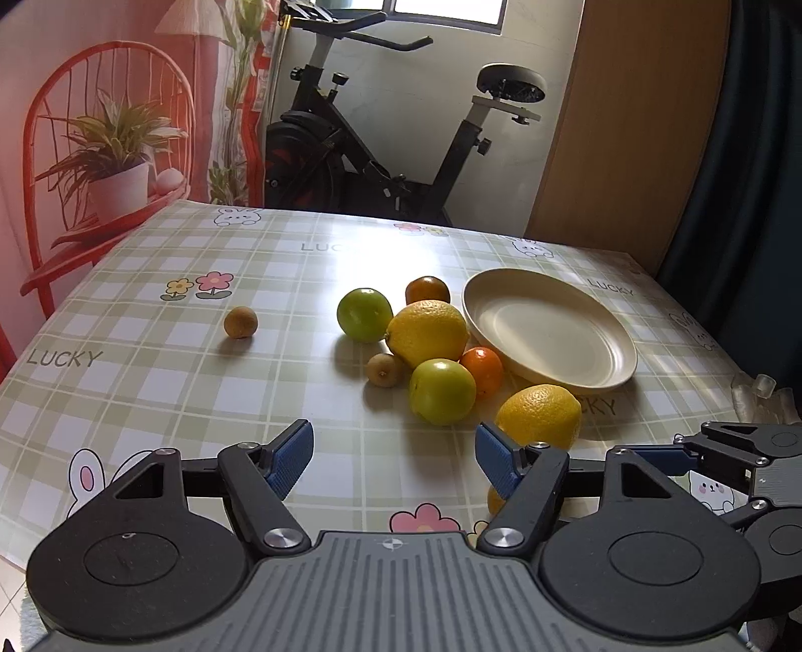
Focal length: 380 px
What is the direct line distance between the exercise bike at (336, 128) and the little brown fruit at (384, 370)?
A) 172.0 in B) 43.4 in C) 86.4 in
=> B
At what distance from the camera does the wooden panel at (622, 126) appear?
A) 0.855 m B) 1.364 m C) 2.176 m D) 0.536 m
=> D
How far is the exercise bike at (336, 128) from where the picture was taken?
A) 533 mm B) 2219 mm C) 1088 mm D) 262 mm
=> C
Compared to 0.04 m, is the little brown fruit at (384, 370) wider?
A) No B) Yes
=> A
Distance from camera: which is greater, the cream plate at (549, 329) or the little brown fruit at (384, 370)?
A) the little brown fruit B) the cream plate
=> B
